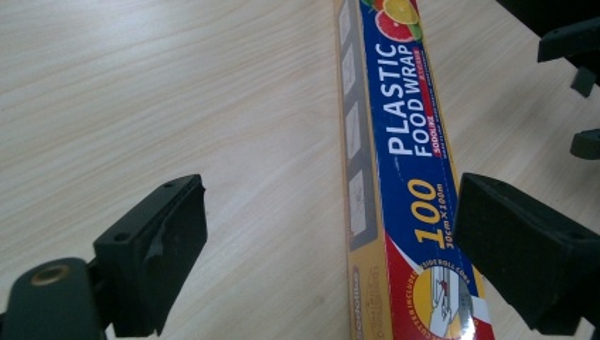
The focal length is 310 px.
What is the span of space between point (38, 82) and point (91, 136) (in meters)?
0.052

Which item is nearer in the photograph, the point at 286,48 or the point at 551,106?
the point at 286,48

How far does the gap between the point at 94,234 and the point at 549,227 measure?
0.644 ft

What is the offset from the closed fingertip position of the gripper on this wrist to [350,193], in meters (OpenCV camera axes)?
(0.023, 0.007, 0.085)

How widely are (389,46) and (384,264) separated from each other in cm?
14.3

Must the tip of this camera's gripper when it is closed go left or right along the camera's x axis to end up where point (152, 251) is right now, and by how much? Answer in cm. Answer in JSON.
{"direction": "left", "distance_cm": 4.2}

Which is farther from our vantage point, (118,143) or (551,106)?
(551,106)

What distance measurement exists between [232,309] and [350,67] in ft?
0.584

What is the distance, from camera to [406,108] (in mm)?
184

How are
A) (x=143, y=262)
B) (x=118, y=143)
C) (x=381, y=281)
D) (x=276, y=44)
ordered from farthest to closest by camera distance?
(x=276, y=44) > (x=118, y=143) > (x=381, y=281) > (x=143, y=262)

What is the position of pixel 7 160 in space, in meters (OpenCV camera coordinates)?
(-0.165, -0.005, 0.172)

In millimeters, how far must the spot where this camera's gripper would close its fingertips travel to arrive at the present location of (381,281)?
62

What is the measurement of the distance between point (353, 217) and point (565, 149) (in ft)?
0.787

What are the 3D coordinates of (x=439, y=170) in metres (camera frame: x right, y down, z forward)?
(0.077, 0.000, 0.169)

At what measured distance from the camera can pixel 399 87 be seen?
19.1 centimetres

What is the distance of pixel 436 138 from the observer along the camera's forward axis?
178 millimetres

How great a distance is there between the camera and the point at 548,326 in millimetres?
67

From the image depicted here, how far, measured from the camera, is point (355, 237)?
7.15 inches

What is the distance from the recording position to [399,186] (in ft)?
0.529

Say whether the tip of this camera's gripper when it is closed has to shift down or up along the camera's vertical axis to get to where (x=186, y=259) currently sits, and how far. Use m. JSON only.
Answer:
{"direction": "down", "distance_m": 0.018}

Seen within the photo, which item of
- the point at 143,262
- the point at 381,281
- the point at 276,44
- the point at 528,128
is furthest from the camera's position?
the point at 528,128

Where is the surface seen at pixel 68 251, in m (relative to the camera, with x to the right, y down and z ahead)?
(-0.123, 0.043, 0.161)

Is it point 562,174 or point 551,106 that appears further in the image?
point 551,106

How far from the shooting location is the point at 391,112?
18.1 cm

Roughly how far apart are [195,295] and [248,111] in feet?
0.411

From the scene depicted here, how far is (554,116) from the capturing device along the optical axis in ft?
0.986

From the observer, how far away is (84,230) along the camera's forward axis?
0.167 m
